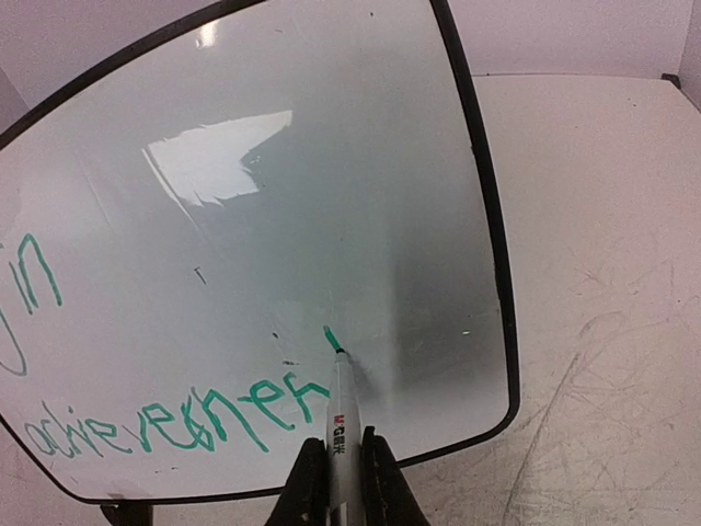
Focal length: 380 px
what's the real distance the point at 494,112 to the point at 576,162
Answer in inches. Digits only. 4.4
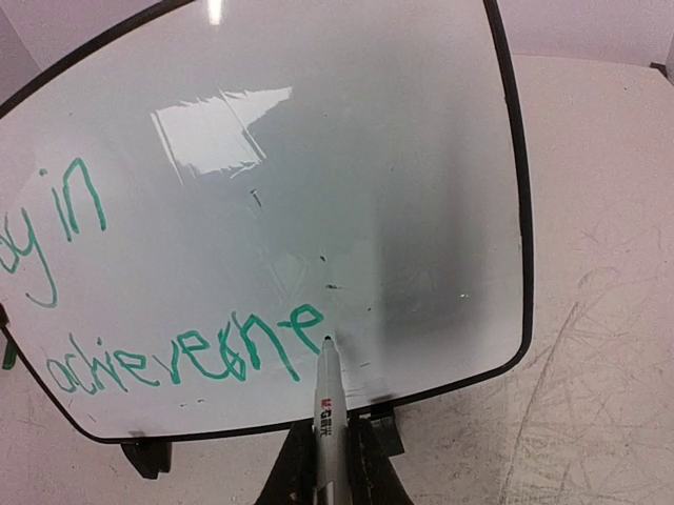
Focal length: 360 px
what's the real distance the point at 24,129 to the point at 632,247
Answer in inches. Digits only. 15.3
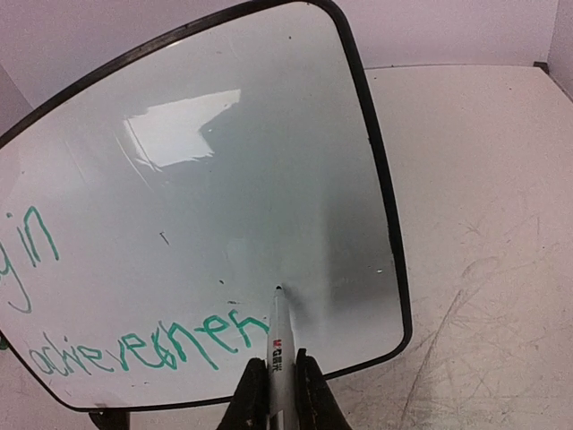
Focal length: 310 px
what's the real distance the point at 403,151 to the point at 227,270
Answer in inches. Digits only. 9.7
